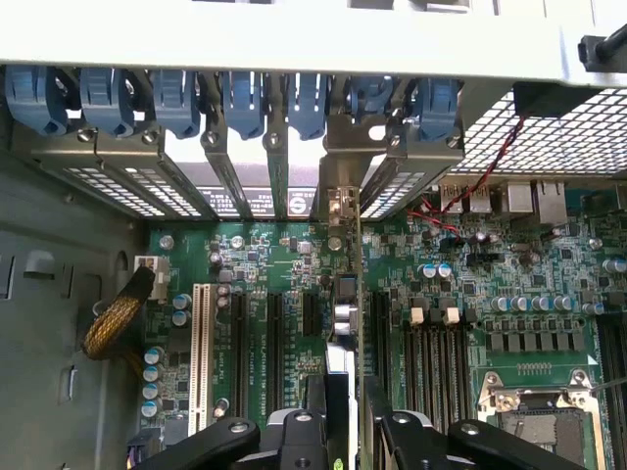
Prompt: Give a pixel on the motherboard, and its distance along the optical axis in cm.
Response: column 294, row 264, 23.3 centimetres

Prompt: Is the surface at column 206, row 34 nearer than 6.4 centimetres to the camera or not? Reply YES or NO.
Response: NO

Prompt: How far is the surface at column 607, row 56 from the gpu at pixel column 341, row 313?
Response: about 12.0 centimetres

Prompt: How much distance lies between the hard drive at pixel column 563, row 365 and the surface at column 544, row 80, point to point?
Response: hard drive not found

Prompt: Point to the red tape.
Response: can't see any red tape

